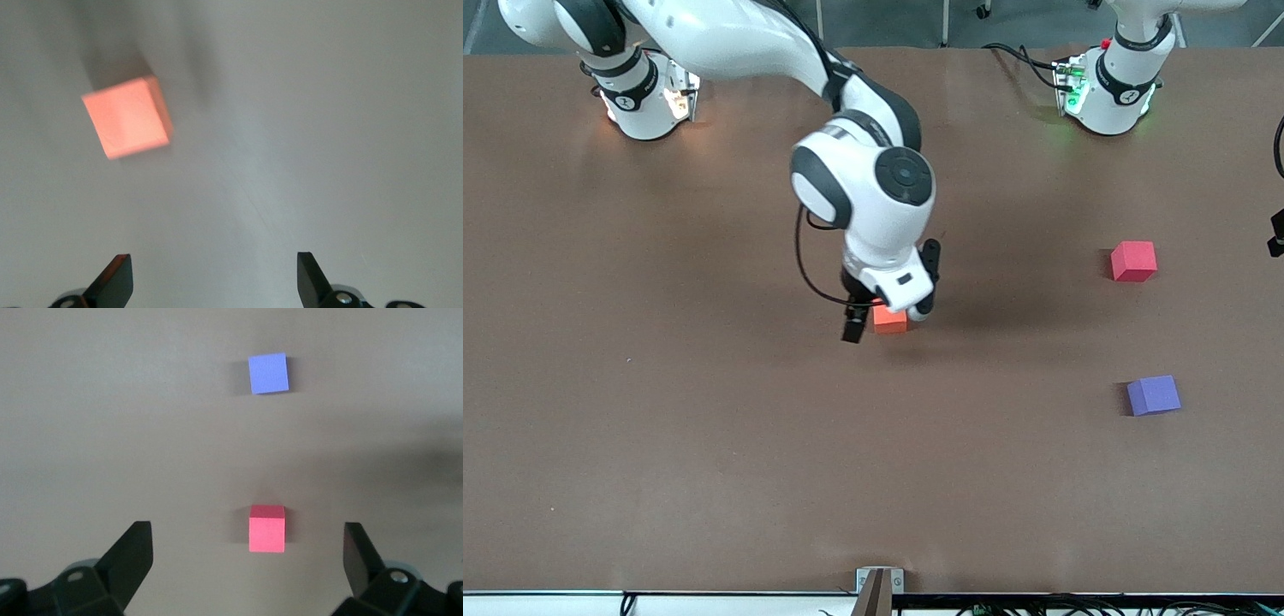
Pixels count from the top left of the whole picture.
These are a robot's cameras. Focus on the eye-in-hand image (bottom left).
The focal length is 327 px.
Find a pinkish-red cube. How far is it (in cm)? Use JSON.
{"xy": [266, 527], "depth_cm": 55.5}
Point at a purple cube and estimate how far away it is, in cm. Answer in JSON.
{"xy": [268, 372], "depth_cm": 52.2}
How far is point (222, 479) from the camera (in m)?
0.604
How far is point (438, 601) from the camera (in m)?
0.101
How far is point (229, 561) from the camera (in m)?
0.621
